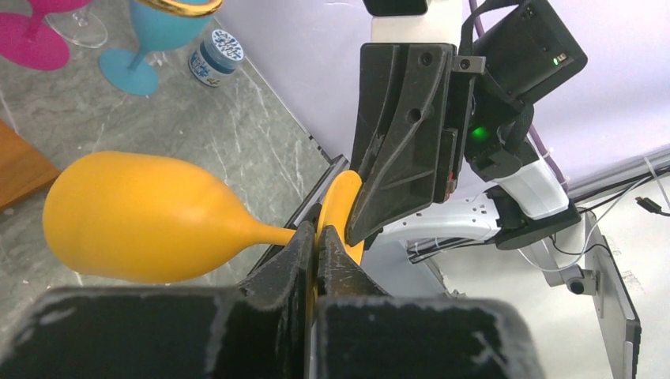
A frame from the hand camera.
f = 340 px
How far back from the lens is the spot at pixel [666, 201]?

0.597 m

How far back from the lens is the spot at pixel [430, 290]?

0.837 m

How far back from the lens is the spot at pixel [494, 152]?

0.307 m

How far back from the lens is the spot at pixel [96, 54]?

0.444 m

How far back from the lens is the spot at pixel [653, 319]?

0.939 m

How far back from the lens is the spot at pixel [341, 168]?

0.768 m

